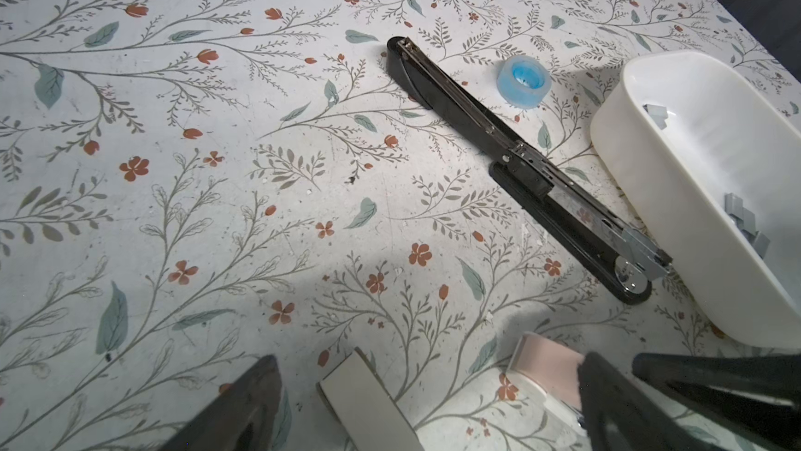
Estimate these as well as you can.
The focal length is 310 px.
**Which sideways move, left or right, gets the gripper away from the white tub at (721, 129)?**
left

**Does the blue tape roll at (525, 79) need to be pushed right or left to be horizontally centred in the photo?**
left

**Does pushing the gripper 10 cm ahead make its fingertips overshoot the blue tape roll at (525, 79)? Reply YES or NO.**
NO

